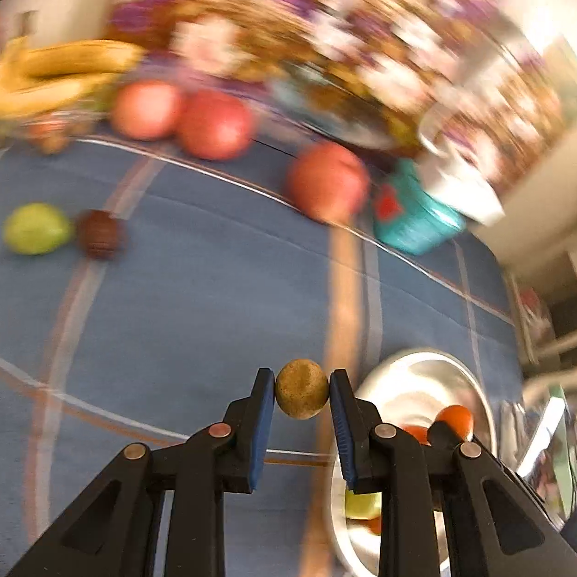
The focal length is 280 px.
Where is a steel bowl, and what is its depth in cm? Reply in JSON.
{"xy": [414, 383], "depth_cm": 24.6}
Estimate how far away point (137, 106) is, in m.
0.18
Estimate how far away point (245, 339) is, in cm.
19.8
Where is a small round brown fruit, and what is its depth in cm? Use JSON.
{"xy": [302, 389], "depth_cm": 11.4}
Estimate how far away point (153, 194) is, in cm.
20.5
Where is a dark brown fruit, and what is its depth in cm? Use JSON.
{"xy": [100, 234], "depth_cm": 15.5}
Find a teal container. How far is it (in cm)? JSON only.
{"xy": [414, 221], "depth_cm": 27.5}
